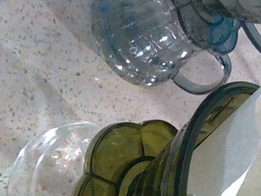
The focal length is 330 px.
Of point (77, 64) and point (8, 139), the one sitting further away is point (77, 64).
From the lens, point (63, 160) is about 269 mm away.
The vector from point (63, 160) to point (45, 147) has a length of 19 mm.
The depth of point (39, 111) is 264 mm.
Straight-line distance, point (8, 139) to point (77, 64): 88 mm.
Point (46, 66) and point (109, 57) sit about 53 mm from each other.
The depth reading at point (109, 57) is 290 mm.
